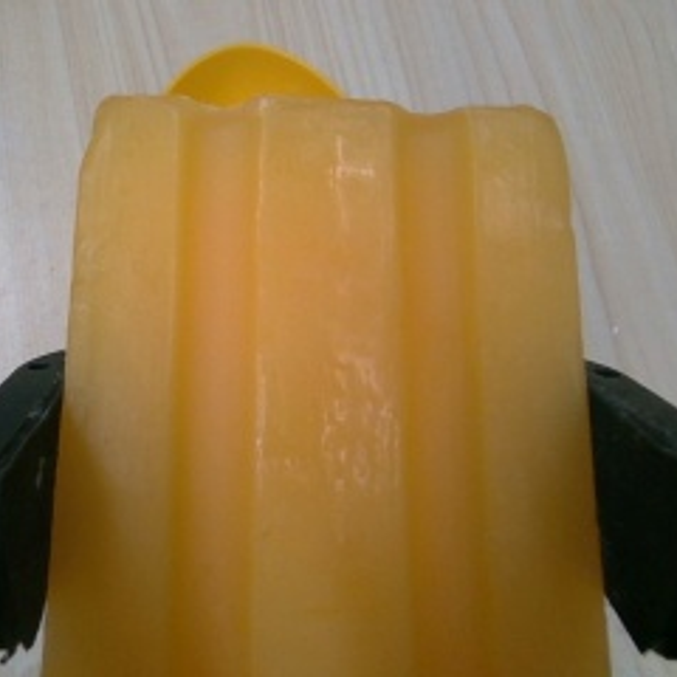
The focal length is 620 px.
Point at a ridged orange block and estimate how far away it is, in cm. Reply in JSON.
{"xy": [328, 511], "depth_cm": 7.3}
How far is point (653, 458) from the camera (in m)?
0.068
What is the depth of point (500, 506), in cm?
7.5
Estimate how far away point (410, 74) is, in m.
0.246
